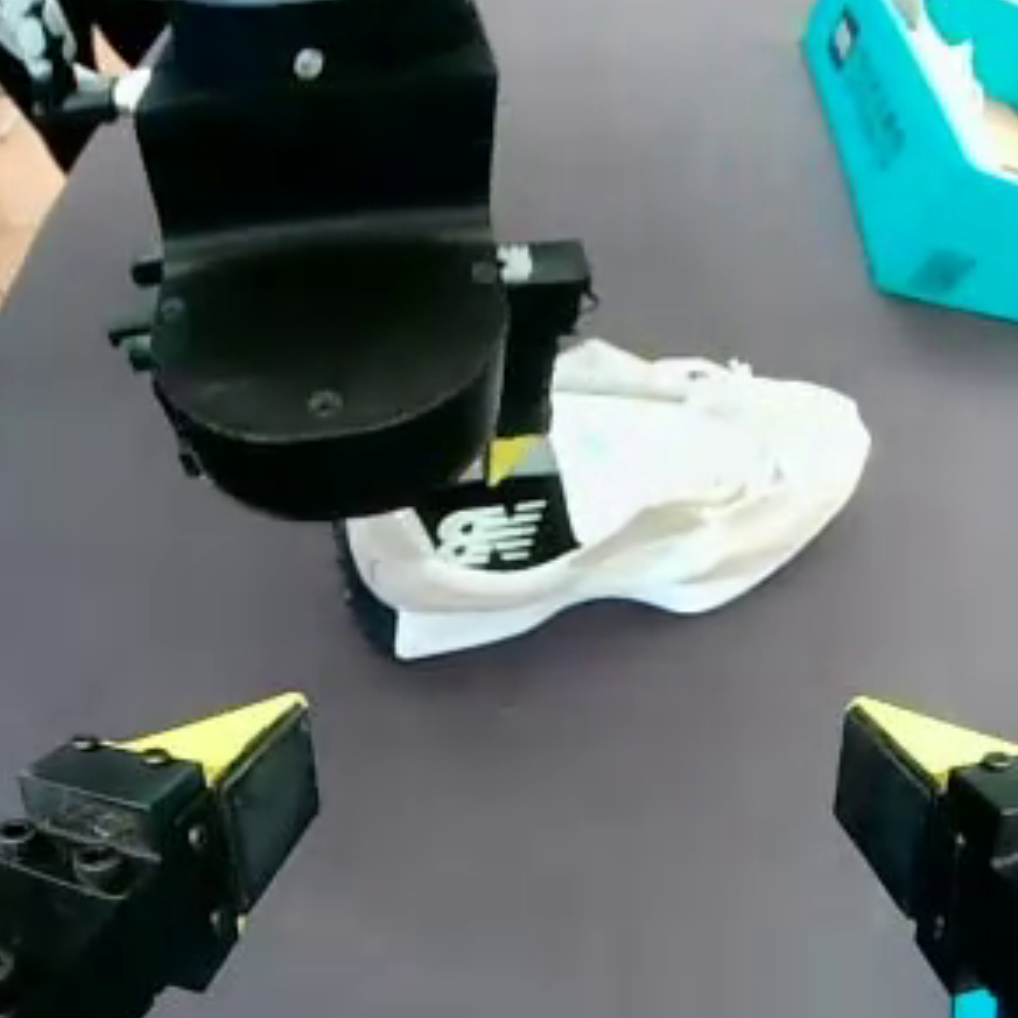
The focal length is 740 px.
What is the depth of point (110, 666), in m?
0.32
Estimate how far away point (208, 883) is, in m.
0.07
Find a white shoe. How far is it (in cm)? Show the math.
Pixel: (704, 474)
Edges: (580, 346), (620, 594)
Apparent span = √((620 − 580)² + (594 − 346)²) = 251 px
Physical span ≈ 12.2 cm
Distance from the camera = focal length × physical span / apparent span = 740 × 12.2 / 251 = 36.0 cm
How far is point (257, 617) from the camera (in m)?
0.35
